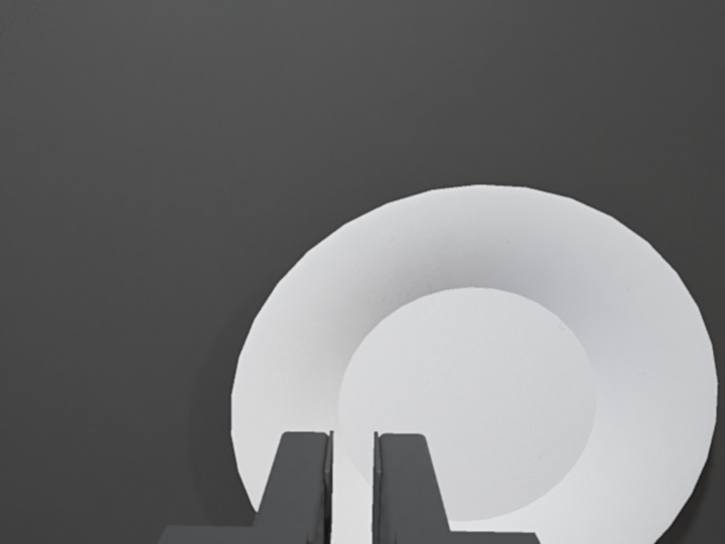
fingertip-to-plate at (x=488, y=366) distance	9.0 cm
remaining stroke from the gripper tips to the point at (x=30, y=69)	6.9 cm
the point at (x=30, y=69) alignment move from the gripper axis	left: 10.3 cm / up: 10.3 cm
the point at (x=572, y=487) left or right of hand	right
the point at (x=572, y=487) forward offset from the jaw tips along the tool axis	8.0 cm
